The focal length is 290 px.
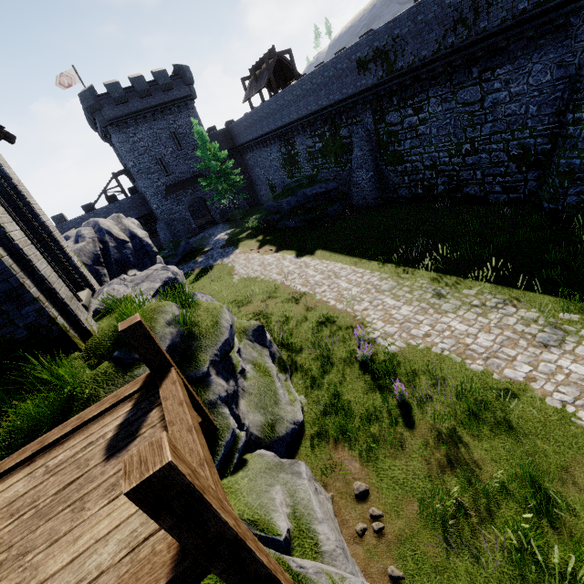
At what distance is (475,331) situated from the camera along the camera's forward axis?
8742mm

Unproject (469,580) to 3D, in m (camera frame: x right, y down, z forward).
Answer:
(2.76, 4.49, 4.54)

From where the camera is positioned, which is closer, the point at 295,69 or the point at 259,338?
the point at 259,338

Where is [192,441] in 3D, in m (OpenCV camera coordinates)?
(-1.18, 1.78, 3.49)

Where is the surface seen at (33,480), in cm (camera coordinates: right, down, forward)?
(-350, 255, 395)

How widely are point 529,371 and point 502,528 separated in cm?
382

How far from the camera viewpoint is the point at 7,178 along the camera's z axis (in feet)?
27.7

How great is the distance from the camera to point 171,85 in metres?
32.0

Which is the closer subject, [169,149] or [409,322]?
[409,322]

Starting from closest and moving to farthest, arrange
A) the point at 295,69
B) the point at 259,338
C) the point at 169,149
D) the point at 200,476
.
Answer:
the point at 200,476 < the point at 259,338 < the point at 295,69 < the point at 169,149

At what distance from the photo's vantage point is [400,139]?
64.4 ft

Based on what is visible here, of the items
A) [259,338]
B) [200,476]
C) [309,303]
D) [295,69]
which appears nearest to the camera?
[200,476]

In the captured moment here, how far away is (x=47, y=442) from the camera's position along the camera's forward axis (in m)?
4.40

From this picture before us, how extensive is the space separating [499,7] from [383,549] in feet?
63.2

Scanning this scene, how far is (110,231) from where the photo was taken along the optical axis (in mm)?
13297

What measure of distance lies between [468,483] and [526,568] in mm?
1282

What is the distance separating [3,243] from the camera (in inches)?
234

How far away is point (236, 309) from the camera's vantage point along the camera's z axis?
14.3 meters

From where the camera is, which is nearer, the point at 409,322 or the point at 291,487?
the point at 291,487

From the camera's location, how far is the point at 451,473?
5.83 m

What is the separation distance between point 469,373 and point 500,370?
0.71 m

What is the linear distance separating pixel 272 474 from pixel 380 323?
6.43 metres

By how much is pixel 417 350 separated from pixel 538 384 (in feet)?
9.32
